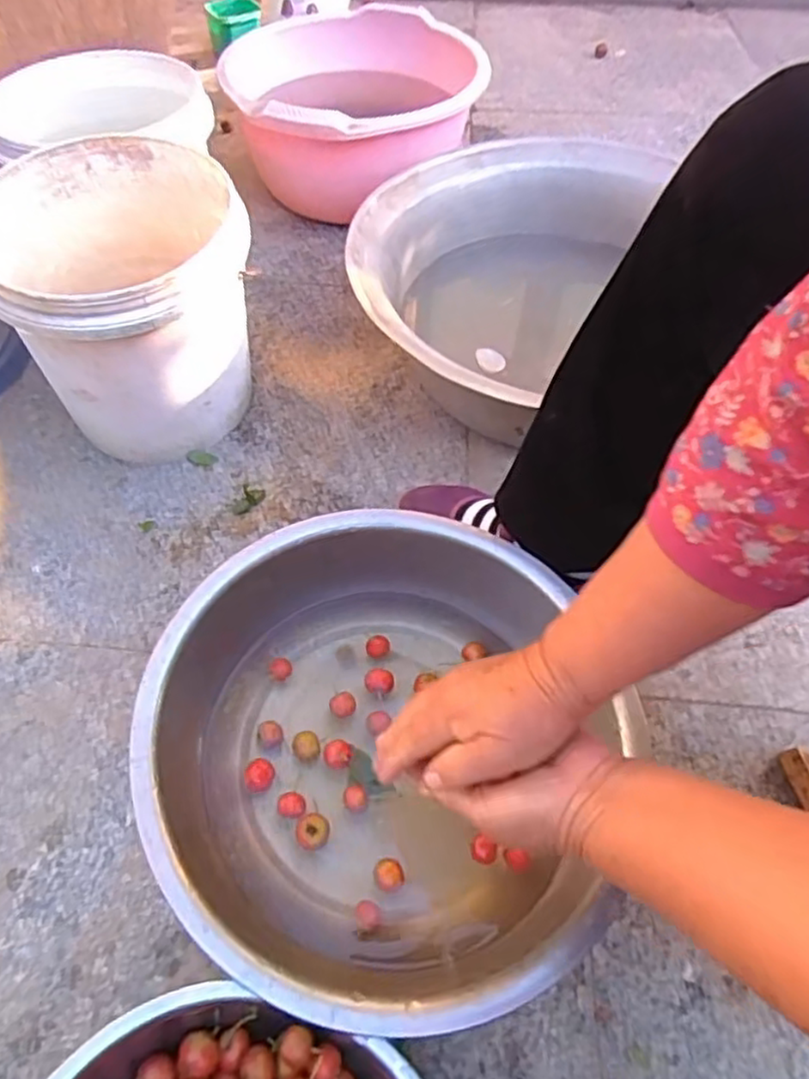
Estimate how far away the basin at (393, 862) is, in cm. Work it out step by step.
Edges: (373, 510), (373, 1037)
Real size ≈ 43.6 cm
Size in the image = 1037 − 510 = 527 px
Focal length ≈ 690 px
Depth = focal length × real size ÷ size in the image = 690 × 43.6 ÷ 527 = 57.1 cm
